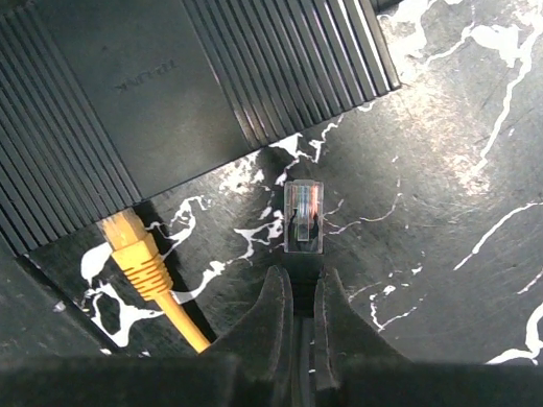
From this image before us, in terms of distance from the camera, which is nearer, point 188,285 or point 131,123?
point 131,123

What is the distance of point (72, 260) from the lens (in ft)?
0.607

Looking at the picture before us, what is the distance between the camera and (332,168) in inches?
6.66

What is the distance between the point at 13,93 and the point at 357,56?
104mm

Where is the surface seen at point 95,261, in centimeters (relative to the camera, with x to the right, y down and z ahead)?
(-6.9, 2.3, 18.5)

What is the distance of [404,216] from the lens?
17.2 cm

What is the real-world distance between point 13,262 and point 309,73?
5.58 inches

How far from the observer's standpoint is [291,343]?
84 millimetres

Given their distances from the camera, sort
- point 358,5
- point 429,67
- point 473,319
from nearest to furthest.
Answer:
point 358,5 < point 429,67 < point 473,319

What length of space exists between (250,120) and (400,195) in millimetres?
66

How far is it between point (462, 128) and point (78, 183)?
13.4 cm

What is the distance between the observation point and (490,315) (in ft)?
0.587

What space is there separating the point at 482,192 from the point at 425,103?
0.041 metres

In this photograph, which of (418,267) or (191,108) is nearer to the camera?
(191,108)

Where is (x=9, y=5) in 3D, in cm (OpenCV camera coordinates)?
(-8.8, -6.7, 16.3)

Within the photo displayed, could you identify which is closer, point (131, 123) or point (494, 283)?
point (131, 123)

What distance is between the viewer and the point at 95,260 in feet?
0.605

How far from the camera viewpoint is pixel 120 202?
15.1 centimetres

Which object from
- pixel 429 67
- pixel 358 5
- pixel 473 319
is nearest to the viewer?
pixel 358 5

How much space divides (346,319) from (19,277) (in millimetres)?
151

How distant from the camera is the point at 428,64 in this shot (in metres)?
0.158

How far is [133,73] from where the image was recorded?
140 mm

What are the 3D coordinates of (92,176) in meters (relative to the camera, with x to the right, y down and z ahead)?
(-0.056, -0.008, 0.149)
